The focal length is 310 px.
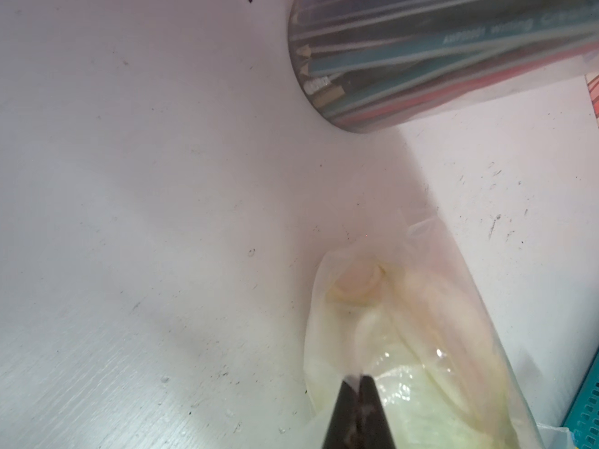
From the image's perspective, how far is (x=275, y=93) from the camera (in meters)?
0.17

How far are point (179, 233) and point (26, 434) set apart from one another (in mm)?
93

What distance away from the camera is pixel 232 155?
163 millimetres

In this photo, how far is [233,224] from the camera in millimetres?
166

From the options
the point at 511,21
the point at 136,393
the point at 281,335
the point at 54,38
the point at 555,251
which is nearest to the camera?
the point at 511,21

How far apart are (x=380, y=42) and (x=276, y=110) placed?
0.07m

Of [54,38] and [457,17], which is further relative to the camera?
[54,38]

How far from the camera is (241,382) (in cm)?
17.6

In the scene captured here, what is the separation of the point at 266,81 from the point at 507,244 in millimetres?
243

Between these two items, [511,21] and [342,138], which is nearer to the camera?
[511,21]

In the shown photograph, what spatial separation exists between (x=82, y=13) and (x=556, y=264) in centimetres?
41.4

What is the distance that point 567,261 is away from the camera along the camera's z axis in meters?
0.30

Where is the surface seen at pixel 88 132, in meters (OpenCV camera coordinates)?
(-0.084, -0.035, 0.143)

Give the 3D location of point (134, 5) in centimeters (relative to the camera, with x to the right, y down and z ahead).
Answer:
(-6.8, -8.7, 14.4)

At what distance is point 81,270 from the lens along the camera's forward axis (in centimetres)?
14.6

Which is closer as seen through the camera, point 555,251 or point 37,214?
point 37,214

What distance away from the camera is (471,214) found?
0.761ft

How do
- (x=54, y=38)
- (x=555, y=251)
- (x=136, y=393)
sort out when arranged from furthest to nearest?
1. (x=555, y=251)
2. (x=136, y=393)
3. (x=54, y=38)

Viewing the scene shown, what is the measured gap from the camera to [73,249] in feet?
0.47

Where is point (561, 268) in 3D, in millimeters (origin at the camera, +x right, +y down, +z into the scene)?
(294, 46, 295)

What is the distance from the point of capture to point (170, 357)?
0.16 m

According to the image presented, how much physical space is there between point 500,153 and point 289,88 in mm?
194

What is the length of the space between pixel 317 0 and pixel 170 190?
105 mm
